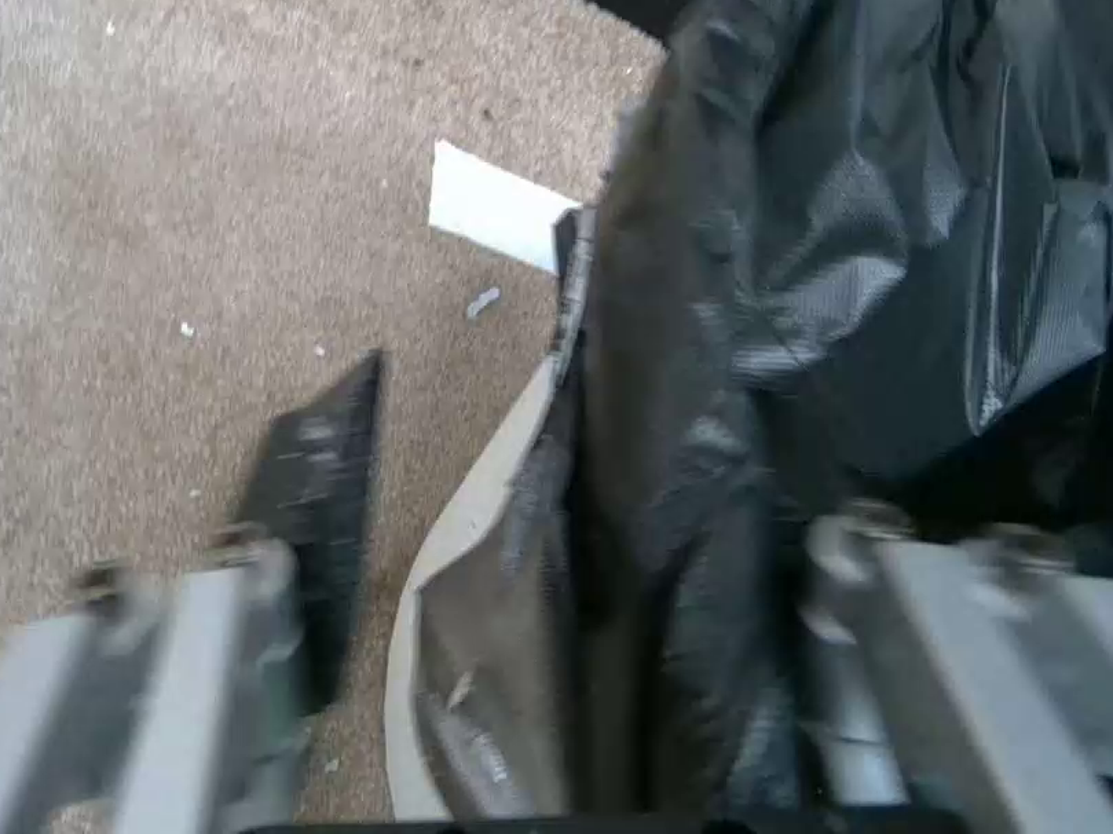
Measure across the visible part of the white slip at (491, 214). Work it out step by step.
True size ≈ 5.0 cm
Opposite edges: (479, 245), (508, 172)
Apparent size = sqrt((508 - 479)^2 + (245 - 172)^2) = 79 px
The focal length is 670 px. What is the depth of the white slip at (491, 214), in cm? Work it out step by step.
Distance from the camera = focal length * true size / apparent size = 670 * 5.0 / 79 = 42.4 cm
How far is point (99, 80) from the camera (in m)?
0.37
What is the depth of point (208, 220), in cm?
36.6
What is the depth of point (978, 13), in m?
0.13
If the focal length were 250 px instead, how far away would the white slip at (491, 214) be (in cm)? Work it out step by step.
Distance from the camera = focal length * true size / apparent size = 250 * 5.0 / 79 = 15.8 cm
